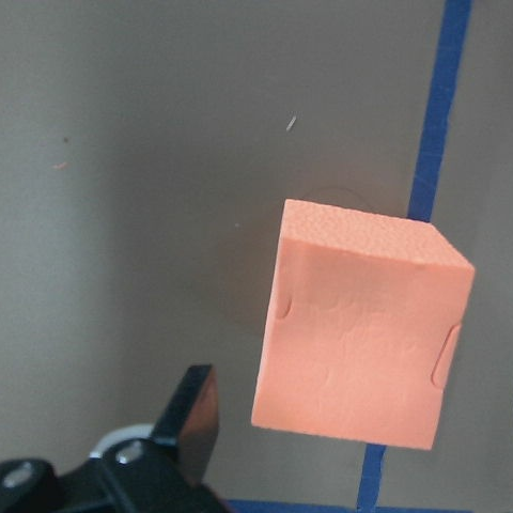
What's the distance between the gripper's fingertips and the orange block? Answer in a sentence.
It's 32 millimeters.

